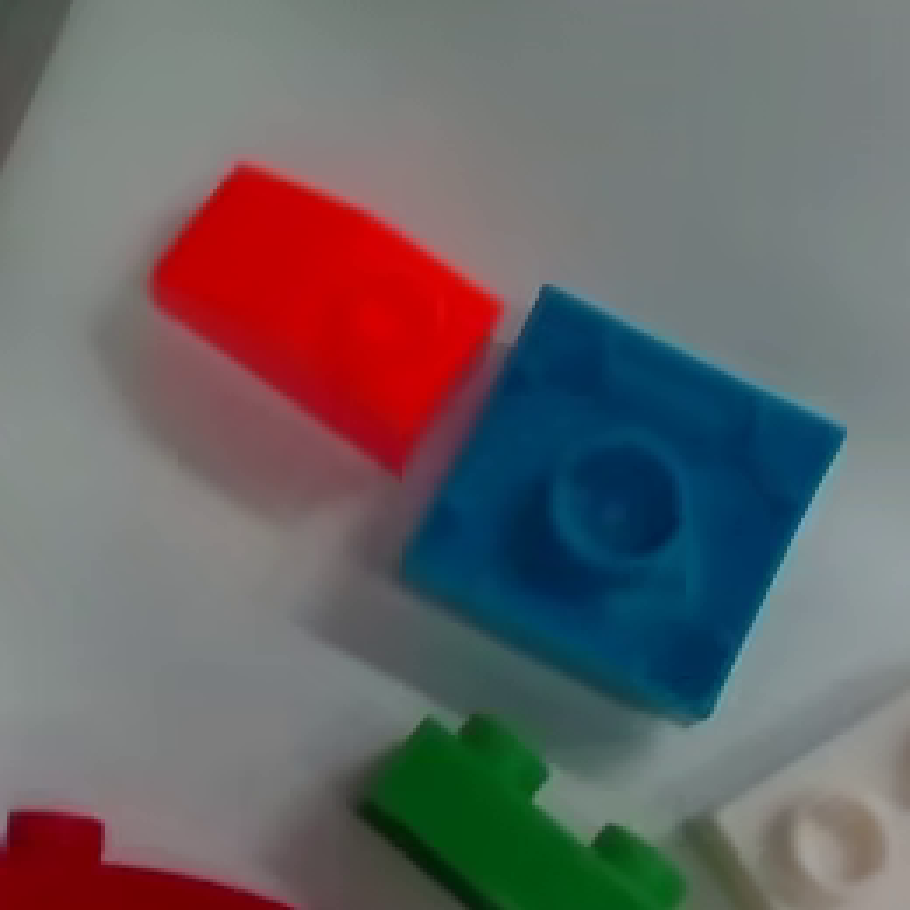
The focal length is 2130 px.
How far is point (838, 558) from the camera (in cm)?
21.3
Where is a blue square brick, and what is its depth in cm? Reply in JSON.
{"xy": [614, 516], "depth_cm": 20.5}
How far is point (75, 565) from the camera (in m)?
0.215
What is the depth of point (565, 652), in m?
0.203
